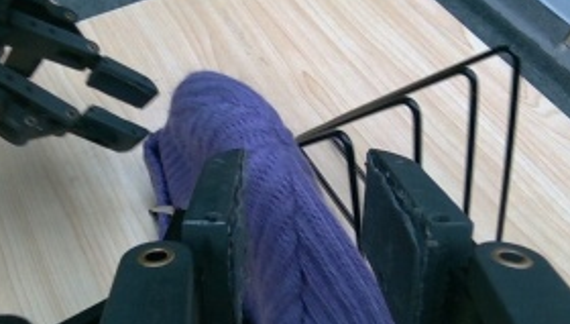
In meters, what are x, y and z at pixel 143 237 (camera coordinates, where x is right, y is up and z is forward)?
(-0.102, -0.054, 0.313)

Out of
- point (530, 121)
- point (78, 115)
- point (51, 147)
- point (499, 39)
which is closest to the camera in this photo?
point (78, 115)

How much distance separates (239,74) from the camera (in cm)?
39.8

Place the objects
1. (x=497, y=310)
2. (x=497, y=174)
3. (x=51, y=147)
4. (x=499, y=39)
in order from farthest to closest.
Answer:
(x=499, y=39)
(x=497, y=174)
(x=51, y=147)
(x=497, y=310)

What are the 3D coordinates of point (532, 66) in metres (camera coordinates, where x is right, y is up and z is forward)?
(0.688, 0.267, 1.250)

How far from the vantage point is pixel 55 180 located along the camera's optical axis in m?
0.33

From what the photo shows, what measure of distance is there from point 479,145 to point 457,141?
0.02 metres

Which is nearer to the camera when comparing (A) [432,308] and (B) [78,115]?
(A) [432,308]

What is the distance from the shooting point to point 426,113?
1.287 feet

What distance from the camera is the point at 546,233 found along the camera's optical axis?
0.34m

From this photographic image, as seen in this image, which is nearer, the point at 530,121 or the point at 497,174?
the point at 497,174

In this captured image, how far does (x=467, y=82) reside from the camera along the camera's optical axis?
16.30 inches

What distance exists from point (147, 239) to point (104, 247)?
0.03 meters

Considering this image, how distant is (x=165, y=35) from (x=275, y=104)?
0.431 feet

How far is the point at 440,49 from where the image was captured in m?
0.43

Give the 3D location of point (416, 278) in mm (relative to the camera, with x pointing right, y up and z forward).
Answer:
(22, -20, 77)

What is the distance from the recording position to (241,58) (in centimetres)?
40.9

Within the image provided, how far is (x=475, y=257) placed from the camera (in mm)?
69

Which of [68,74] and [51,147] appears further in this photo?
[68,74]

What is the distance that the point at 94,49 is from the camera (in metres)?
0.26

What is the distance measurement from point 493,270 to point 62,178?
1.094 ft

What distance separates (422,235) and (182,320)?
0.04m

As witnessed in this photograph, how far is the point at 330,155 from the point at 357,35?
14.4 centimetres
